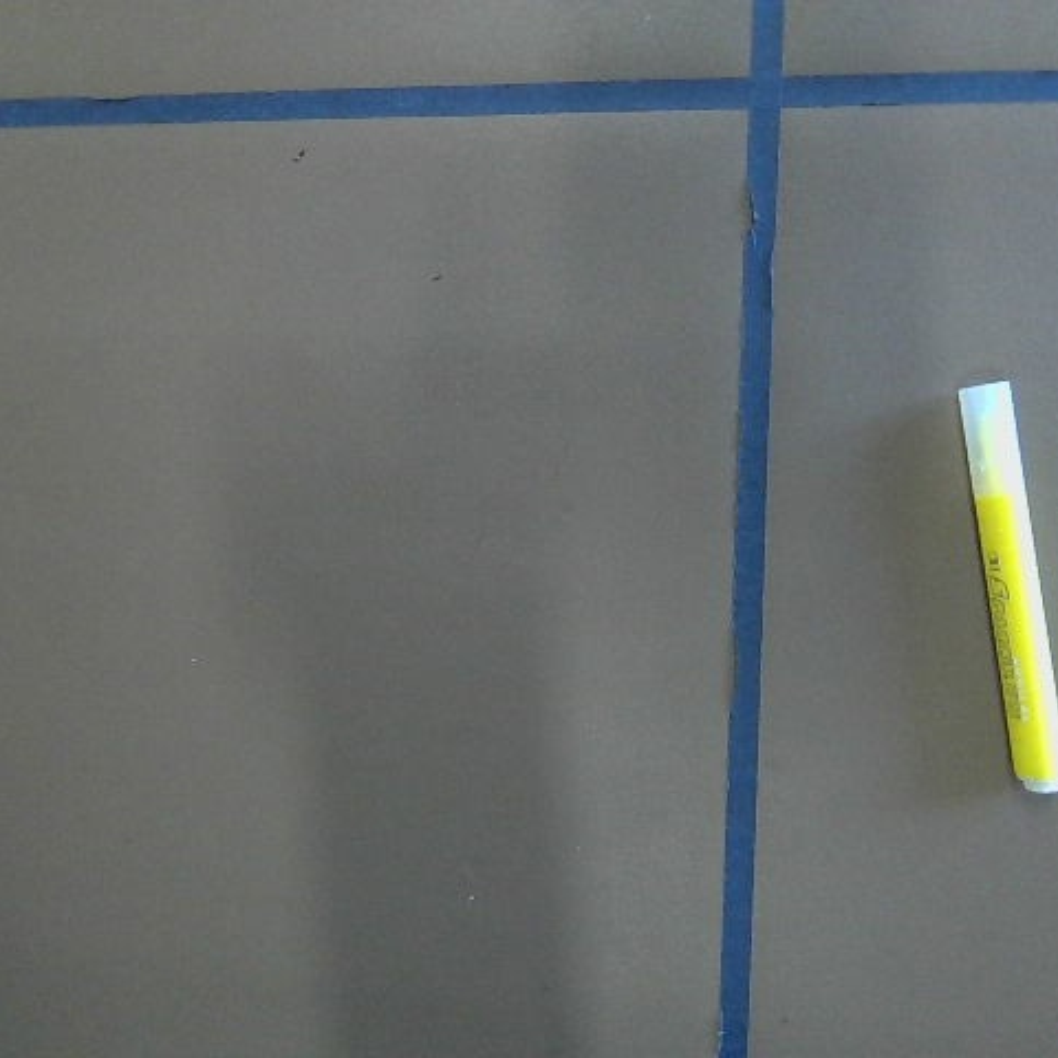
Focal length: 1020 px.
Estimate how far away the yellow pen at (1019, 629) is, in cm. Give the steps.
Physical size ≈ 13.3 cm
Edges: (983, 386), (1044, 791)
Size in pixels = sqrt((1044 - 983)^2 + (791 - 386)^2) = 410 px
Distance = focal length * physical size / size in pixels = 1020 * 13.3 / 410 = 33.1 cm
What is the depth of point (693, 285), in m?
0.343
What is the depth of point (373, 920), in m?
0.368
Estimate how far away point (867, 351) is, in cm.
33.7
